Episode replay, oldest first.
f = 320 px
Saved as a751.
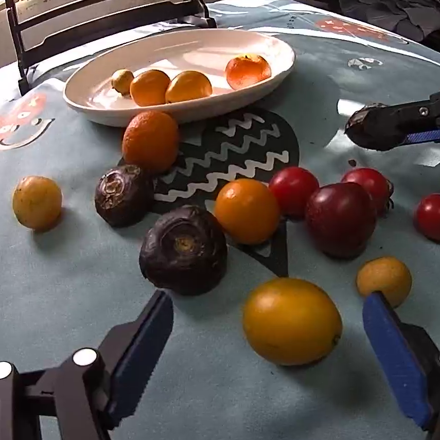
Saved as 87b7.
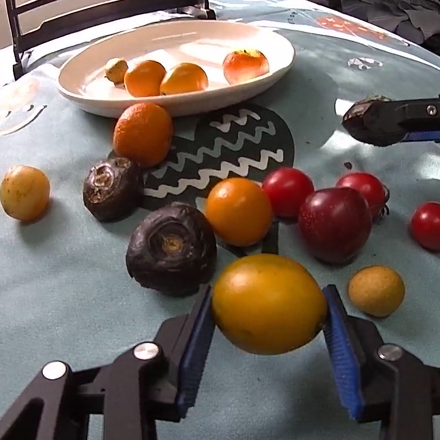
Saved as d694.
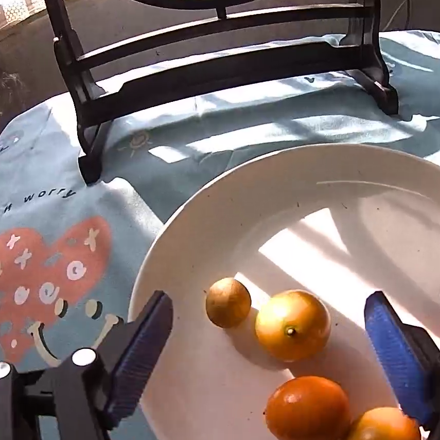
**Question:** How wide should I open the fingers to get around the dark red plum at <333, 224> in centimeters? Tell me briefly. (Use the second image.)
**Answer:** Just about 3.8 centimetres.

